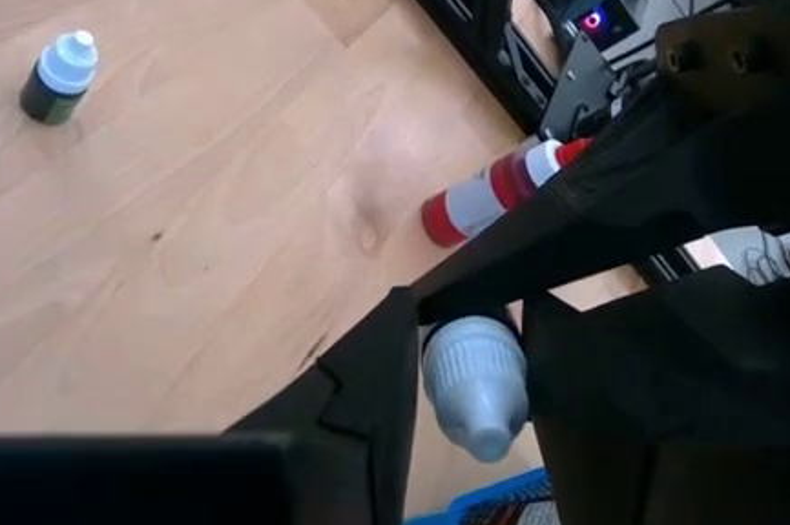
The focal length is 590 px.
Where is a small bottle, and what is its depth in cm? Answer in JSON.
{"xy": [62, 73], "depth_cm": 21.3}
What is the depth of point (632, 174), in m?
0.104
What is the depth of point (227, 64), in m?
0.298
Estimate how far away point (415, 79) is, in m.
0.398
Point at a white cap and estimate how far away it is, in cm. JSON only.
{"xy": [471, 361], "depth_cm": 9.3}
